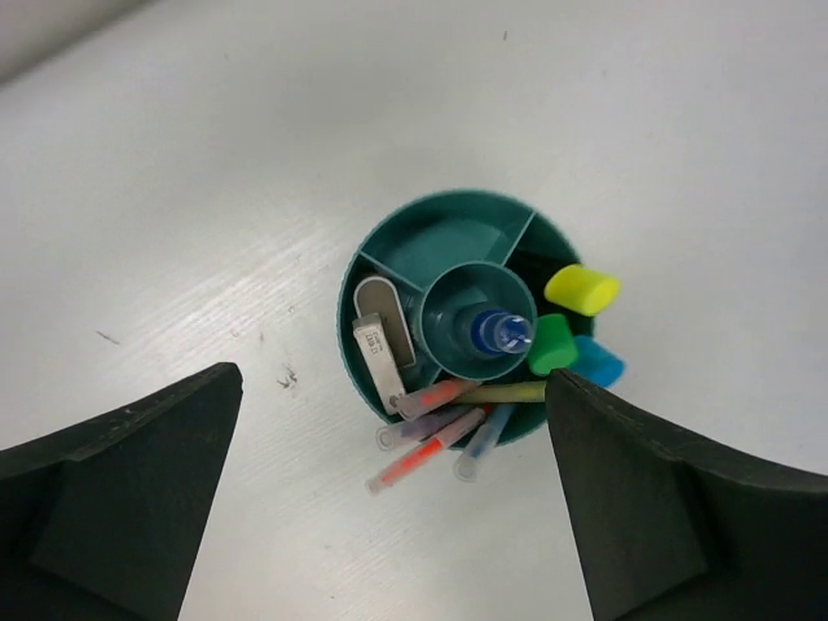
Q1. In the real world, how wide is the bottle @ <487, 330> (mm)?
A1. 25 mm

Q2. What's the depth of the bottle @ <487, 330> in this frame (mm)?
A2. 235 mm

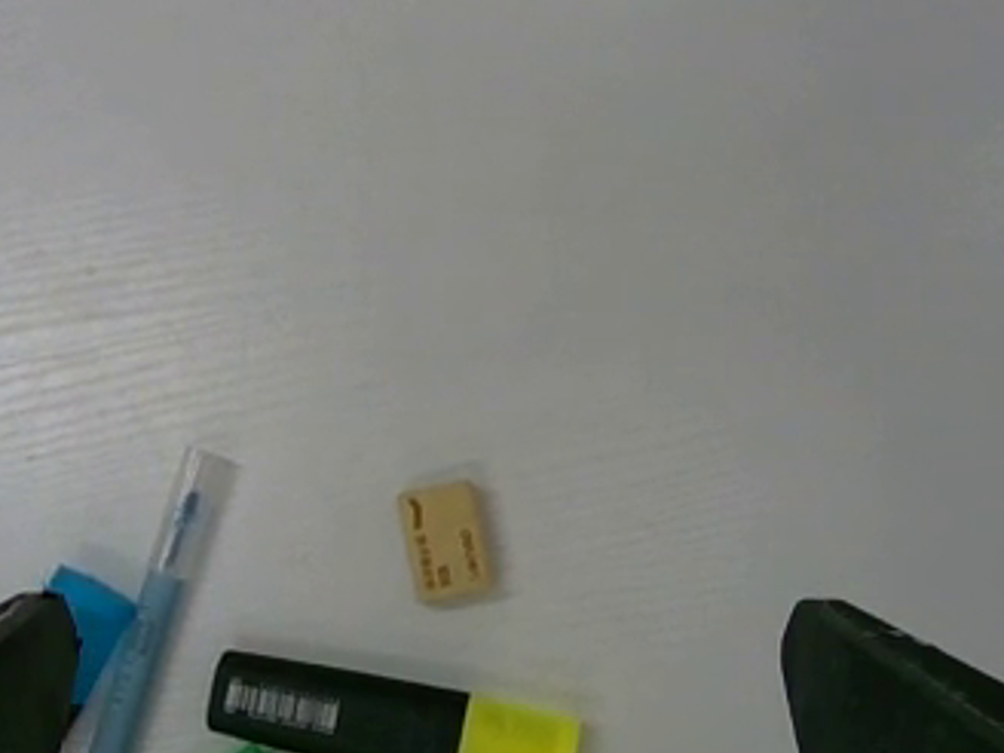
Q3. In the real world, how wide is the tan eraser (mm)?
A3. 23 mm

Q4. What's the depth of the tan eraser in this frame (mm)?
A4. 345 mm

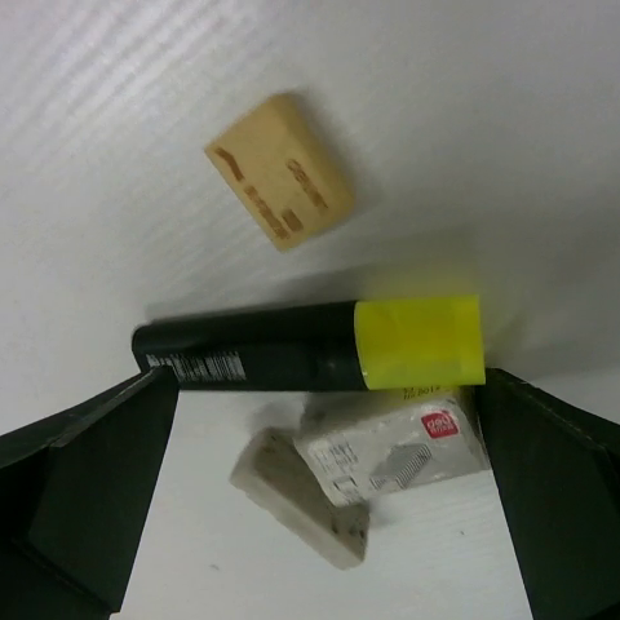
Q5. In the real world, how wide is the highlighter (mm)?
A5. 24 mm

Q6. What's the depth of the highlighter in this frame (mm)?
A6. 129 mm

